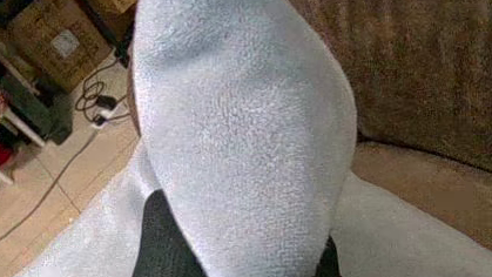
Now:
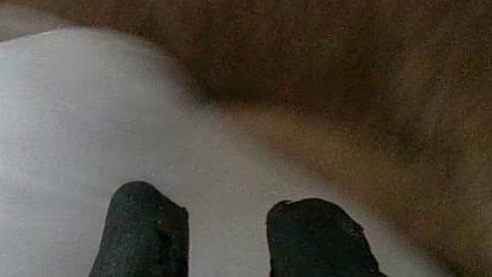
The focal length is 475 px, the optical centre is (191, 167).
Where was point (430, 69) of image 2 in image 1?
out of view
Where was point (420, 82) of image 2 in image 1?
out of view
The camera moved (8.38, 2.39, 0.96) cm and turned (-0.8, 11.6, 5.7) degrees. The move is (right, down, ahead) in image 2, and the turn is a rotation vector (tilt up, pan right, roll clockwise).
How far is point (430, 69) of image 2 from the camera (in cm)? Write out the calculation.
Same point in image 1: out of view, so can't triangulate
Estimated depth ≈ 40.0 cm
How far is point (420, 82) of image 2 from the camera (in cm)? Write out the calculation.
Same point in image 1: out of view, so can't triangulate
Estimated depth ≈ 41.7 cm
